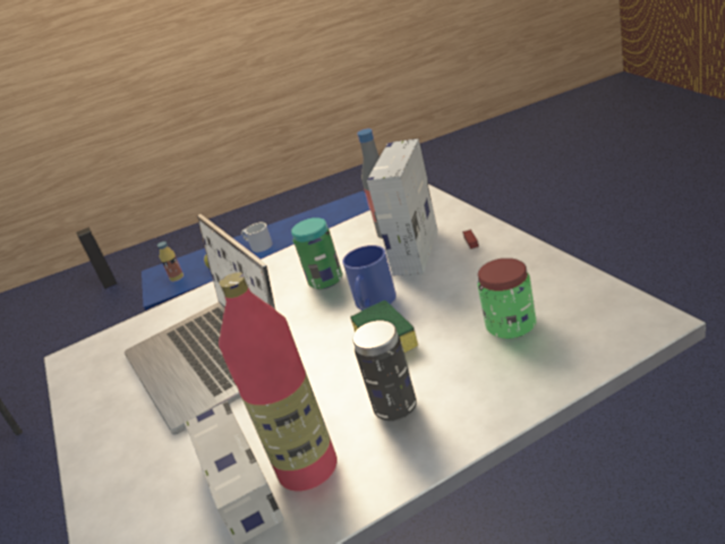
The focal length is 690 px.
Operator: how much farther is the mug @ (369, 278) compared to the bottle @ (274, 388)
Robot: Around 377 mm, I think.
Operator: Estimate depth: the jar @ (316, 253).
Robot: I'd say 1314 mm.
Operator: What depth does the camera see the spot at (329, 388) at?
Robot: The camera is 1097 mm from the spot at (329, 388).
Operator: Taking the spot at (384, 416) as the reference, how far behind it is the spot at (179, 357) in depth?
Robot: The spot at (179, 357) is 268 mm farther back.
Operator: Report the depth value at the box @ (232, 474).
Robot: It's 884 mm away.
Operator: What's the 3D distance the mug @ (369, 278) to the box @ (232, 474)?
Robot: I'd say 450 mm.
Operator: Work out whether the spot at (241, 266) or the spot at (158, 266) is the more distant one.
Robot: Farther: the spot at (158, 266)
